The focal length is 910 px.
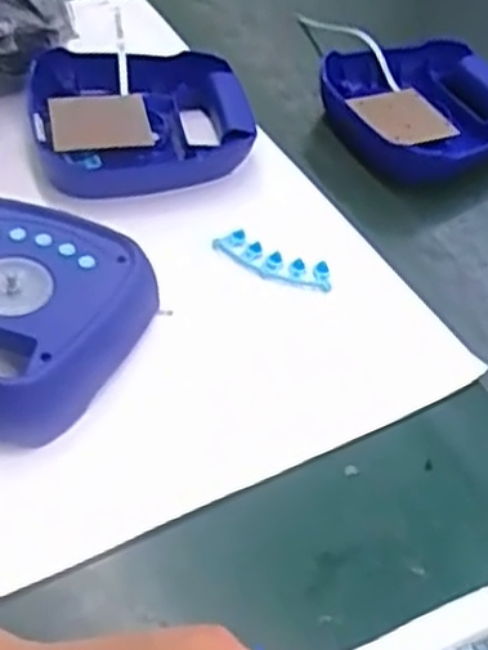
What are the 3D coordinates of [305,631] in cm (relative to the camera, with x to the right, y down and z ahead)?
(3.4, 16.9, 50.2)

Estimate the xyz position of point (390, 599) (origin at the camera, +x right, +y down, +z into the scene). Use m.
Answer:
(0.084, 0.156, 0.519)

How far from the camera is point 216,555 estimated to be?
0.521m

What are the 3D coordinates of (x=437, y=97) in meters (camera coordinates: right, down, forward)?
(0.182, -0.215, 0.847)

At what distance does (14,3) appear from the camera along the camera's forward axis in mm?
742

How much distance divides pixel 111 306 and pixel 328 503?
0.612 feet

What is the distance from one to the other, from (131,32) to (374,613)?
66.9 cm

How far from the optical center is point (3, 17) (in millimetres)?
737

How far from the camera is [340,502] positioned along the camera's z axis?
55.7 centimetres

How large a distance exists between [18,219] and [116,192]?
11.9cm

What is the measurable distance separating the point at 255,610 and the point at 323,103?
1.609ft

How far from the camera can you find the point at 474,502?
56.3cm

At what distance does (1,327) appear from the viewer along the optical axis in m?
0.575

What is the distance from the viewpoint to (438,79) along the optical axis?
33.11 inches

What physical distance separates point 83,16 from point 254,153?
12.48 inches

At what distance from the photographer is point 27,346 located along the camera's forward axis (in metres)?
0.569

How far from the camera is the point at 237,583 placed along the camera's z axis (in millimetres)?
511

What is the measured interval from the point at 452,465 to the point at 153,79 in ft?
1.391
